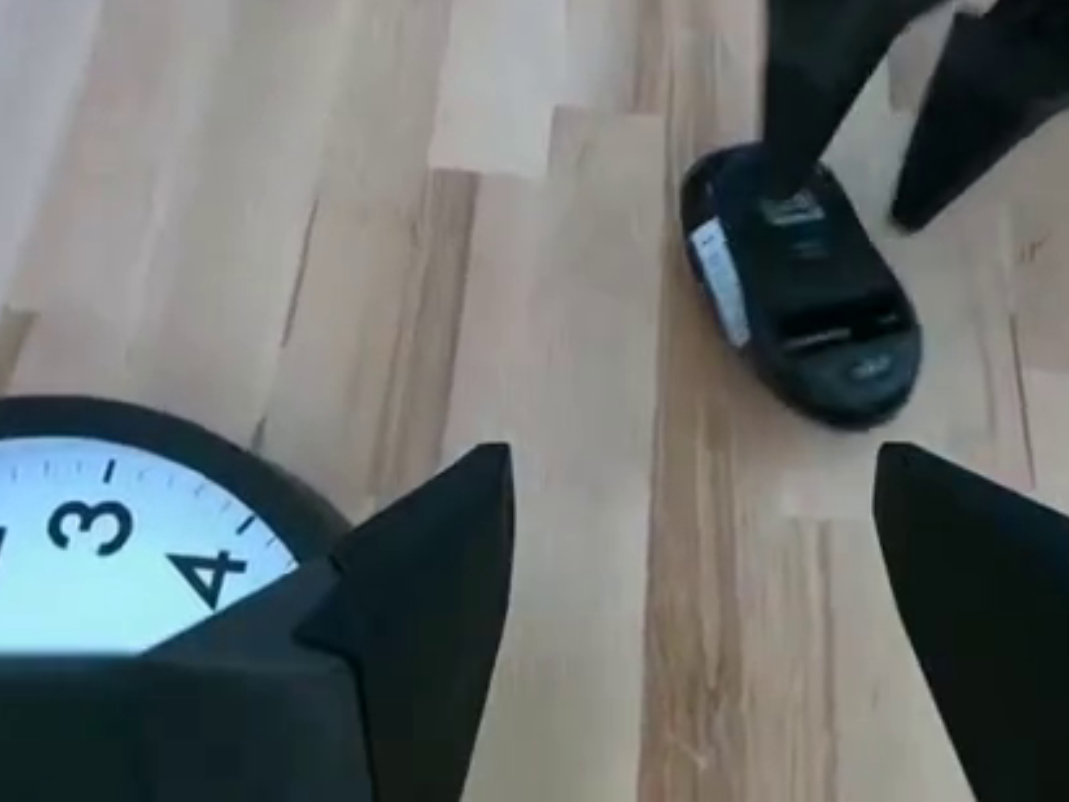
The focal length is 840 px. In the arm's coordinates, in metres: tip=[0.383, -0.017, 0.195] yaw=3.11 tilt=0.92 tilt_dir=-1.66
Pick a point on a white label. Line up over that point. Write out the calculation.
White label: at (709, 242)
Going straight down, the gripper lands at: (622, 712)
Offset right in the picture ≈ 0.025 m
Offset up in the picture ≈ 0.136 m
Picture right, in the arm's axes = (cos(yaw), sin(yaw)) = (cos(3.11), sin(3.11)) = (-1.000, 0.032)
Picture up, in the arm's axes = (-sin(yaw), cos(yaw)) = (-0.032, -1.000)
Move = offset right * picture right + offset up * picture up = 0.025 * (-1.000, 0.032) + 0.136 * (-0.032, -1.000) = (-0.029, -0.135) m
Goal = tip + move = (0.383, -0.017) + (-0.029, -0.135) = (0.354, -0.152) m
Length of the move = sqrt((-0.029)^2 + (-0.135)^2) = 0.138 m
Lined up to begin with (within 0.02 m)? 0.138 >= 0.02, so no
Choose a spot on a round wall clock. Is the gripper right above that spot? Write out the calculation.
Round wall clock: at (29, 525)
Going straight down, the gripper lands at: (622, 712)
Offset right in the picture ≈ -0.169 m
Offset up in the picture ≈ 0.041 m
Picture right, in the arm's axes = (cos(yaw), sin(yaw)) = (cos(3.11), sin(3.11)) = (-1.000, 0.032)
Picture up, in the arm's axes = (-sin(yaw), cos(yaw)) = (-0.032, -1.000)
Move = offset right * picture right + offset up * picture up = -0.169 * (-1.000, 0.032) + 0.041 * (-0.032, -1.000) = (0.168, -0.046) m
Goal = tip + move = (0.383, -0.017) + (0.168, -0.046) = (0.551, -0.063) m
Length of the move = sqrt(0.168^2 + (-0.046)^2) = 0.174 m
Lined up (within 0.02 m)? 0.174 >= 0.02, so no
